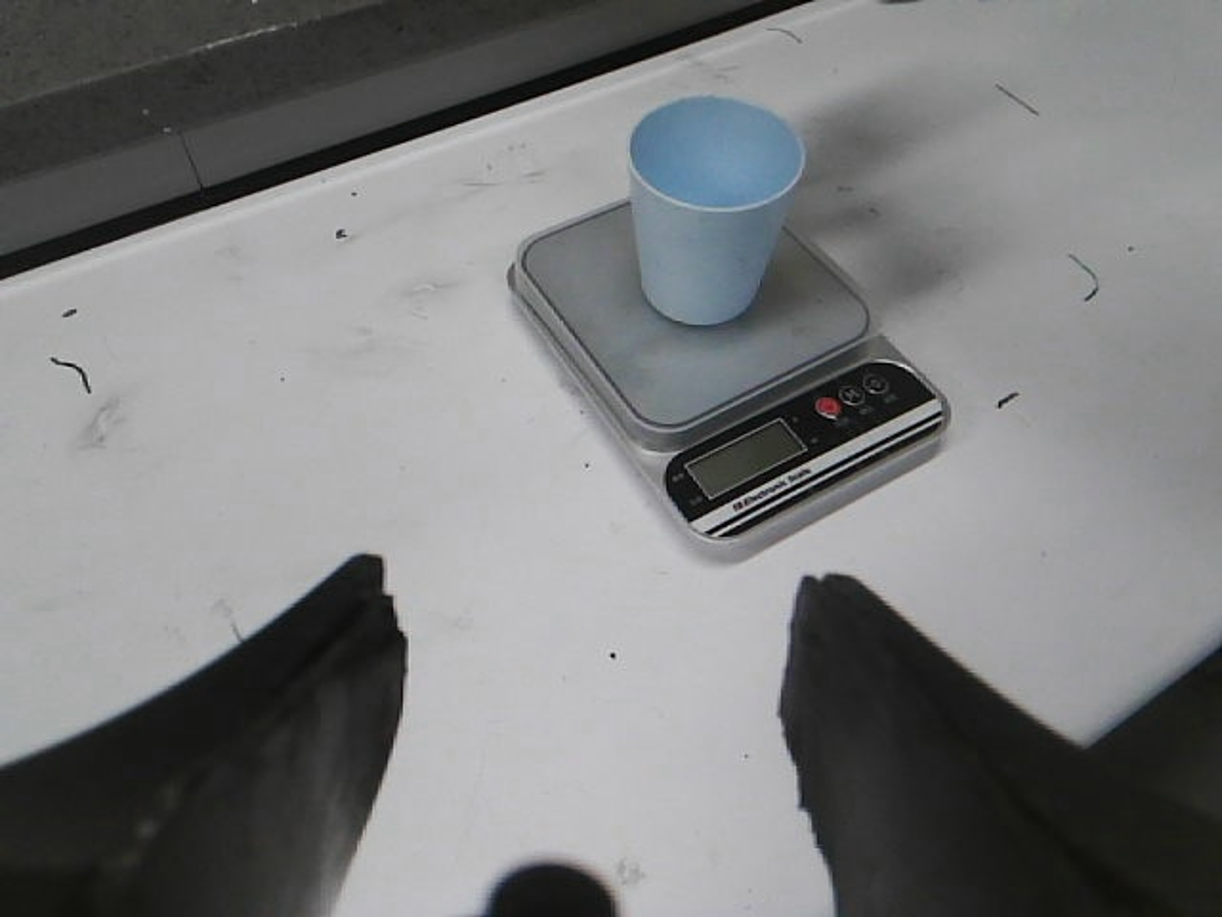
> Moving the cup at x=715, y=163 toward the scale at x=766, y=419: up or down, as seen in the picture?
Down.
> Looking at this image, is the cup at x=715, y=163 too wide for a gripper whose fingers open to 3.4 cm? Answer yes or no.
Yes.
